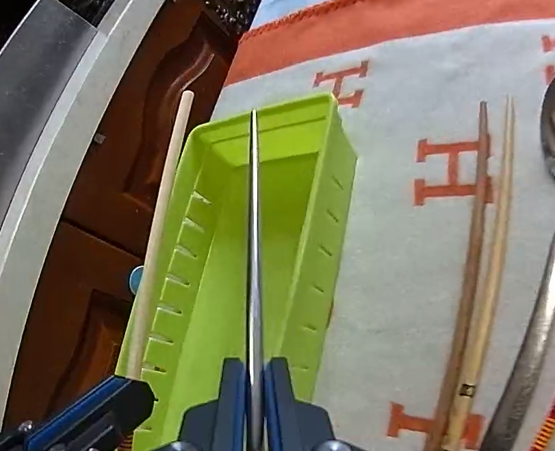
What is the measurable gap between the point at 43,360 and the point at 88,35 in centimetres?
37.7

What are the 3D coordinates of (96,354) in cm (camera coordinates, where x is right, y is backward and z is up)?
(-19.1, -39.8, -13.4)

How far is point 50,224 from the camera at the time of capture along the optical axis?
340mm

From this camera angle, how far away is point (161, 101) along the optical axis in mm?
488

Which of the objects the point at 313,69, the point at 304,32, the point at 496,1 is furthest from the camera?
the point at 304,32

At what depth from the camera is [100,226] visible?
40.7 centimetres

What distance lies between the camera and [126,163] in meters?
0.440

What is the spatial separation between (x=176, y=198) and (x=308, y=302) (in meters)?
0.129

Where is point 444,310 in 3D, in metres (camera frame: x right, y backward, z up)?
(0.082, -0.190, -0.040)

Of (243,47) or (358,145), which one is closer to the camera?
(358,145)

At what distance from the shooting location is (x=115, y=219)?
424 millimetres

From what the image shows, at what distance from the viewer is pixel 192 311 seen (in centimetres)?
28.0

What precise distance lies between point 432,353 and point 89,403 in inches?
6.06

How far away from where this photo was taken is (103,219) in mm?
411

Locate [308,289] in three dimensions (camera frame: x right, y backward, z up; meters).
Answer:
(0.015, -0.201, -0.031)

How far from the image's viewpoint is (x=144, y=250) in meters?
0.452

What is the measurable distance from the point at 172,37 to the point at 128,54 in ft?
0.322

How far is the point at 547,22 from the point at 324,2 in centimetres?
21.3

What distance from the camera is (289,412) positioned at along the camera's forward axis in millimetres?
91

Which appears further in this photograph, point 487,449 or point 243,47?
point 243,47

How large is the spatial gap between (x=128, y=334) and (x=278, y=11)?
0.352 metres

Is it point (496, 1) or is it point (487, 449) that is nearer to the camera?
point (487, 449)

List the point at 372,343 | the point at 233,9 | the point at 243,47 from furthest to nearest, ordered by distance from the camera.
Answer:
the point at 233,9 → the point at 243,47 → the point at 372,343
